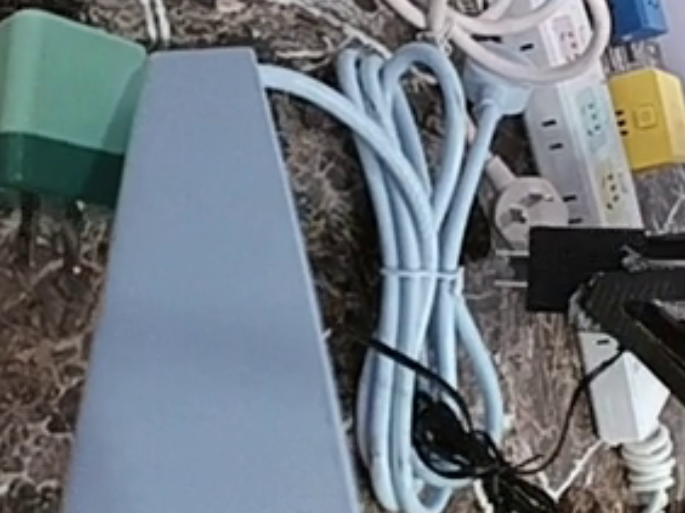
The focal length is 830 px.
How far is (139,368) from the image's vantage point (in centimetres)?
9.2

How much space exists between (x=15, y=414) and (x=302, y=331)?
0.410 ft

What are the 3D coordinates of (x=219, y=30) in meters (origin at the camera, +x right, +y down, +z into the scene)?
(-0.040, -0.075, 0.268)

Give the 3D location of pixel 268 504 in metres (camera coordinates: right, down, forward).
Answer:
(-0.006, 0.023, 0.075)

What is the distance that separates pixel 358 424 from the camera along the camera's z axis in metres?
0.298

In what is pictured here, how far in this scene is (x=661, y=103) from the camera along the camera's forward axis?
0.482 metres

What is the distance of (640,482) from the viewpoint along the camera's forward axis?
50.2 cm

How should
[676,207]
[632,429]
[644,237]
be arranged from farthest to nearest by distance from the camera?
[676,207]
[632,429]
[644,237]

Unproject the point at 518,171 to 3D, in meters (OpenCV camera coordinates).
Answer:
(0.094, -0.043, 0.435)

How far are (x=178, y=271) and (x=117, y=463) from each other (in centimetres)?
3.8

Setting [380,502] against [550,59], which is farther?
[550,59]

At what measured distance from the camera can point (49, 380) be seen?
203 mm

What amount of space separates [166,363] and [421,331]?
21.5 cm

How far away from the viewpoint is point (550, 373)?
0.436 metres

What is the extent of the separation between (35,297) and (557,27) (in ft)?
1.085

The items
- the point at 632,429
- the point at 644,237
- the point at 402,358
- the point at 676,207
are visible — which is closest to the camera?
the point at 402,358

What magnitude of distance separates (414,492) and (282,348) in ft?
0.722

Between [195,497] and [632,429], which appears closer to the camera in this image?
[195,497]

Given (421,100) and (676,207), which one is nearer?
(421,100)

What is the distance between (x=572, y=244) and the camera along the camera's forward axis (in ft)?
1.149

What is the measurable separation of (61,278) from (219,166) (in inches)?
3.43

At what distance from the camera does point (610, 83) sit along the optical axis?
0.499 m

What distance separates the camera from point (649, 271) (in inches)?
12.29
